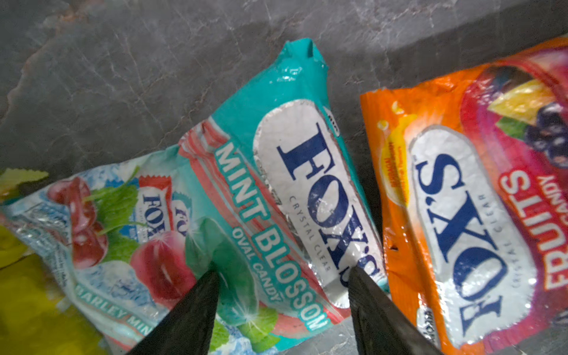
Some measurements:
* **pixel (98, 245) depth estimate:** 8.3 centimeters.
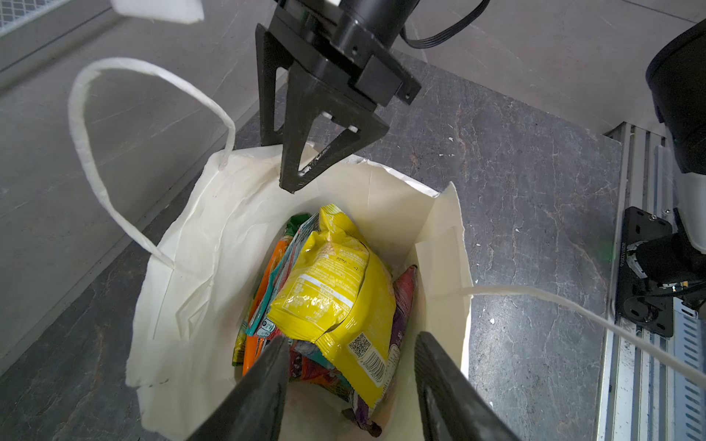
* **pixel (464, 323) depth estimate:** 13.7 centimeters.
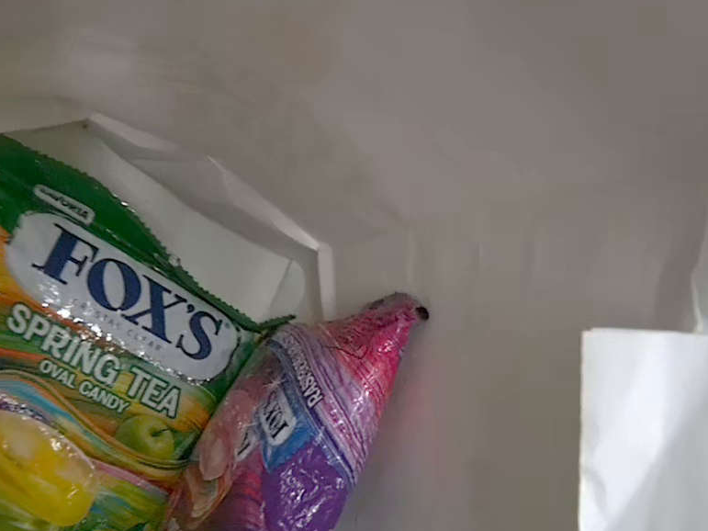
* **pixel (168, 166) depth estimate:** 22.3 centimeters.
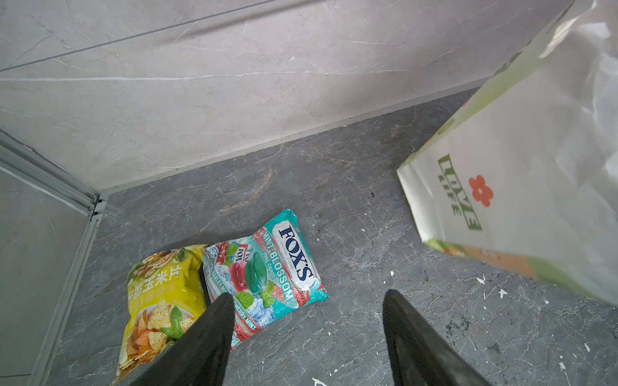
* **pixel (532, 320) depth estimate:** 25.4 centimeters.
